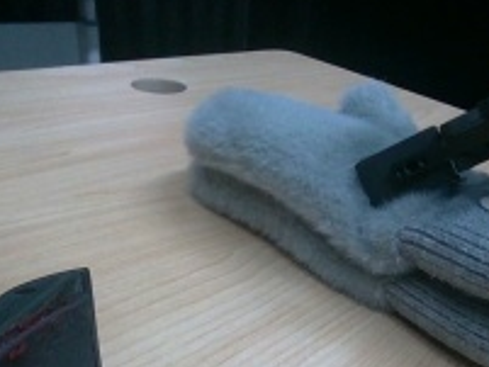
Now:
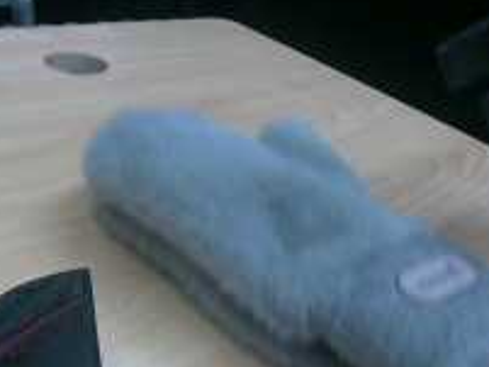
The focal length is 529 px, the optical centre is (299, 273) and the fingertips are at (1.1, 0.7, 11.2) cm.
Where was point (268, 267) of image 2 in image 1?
[360, 205]
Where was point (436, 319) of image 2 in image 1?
out of view
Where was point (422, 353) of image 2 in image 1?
out of view
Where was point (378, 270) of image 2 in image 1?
[459, 199]
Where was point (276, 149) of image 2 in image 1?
[361, 116]
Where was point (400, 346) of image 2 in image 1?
out of view
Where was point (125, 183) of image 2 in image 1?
[230, 142]
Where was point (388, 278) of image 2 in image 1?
[469, 202]
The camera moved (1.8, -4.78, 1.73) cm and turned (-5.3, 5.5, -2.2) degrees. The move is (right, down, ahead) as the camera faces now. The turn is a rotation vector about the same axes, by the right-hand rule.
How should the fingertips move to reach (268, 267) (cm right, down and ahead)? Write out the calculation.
Same point in image 1: (360, 205)
Lens distortion: small
Corrected for the turn = (360, 205) rotated by (5.3, -5.5, 2.2) degrees = (313, 157)
Disparity in y = 157 − 267 = -110 px
Pixels from centre = 157 − 273 = -116 px
Depth = (focal length × move down − pixels from centre × move ahead) ÷ disparity = (529 × (-4.78) − (-116) × 1.73) ÷ (-110) = (-2528.62 − (-200.68)) ÷ (-110) = -2327.94 ÷ (-110) = 21.2 cm
Right of the camera = (x − centre x) × depth ÷ focal length = (268 − 299) × 21.2 ÷ 529 = -1.2 cm
Down from the camera = (y − centre y) × depth ÷ focal length = (267 − 273) × 21.2 ÷ 529 = -0.2 cm
From the fingertips = (right, down, depth) − fingertips = (-1.2, -0.2, 21.2) − (1.1, 0.7, 11.2) = (-2.3, -0.9, 10.0) cm
Between the fingers? no
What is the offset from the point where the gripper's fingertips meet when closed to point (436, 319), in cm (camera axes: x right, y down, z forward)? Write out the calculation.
Same point in image 1: out of view, so can't triangulate
Depth by eye ≈ 17.4 cm
Right of the camera = (x − centre x) × depth ÷ focal length = (436 − 299) × 17.4 ÷ 529 = 4.5 cm
Down from the camera = (y − centre y) × depth ÷ focal length = (319 − 273) × 17.4 ÷ 529 = 1.5 cm
From the fingertips = (right, down, depth) − fingertips = (4.5, 1.5, 17.4) − (1.1, 0.7, 11.2) = (3.4, 0.8, 6.2) cm
Between the fingers? no
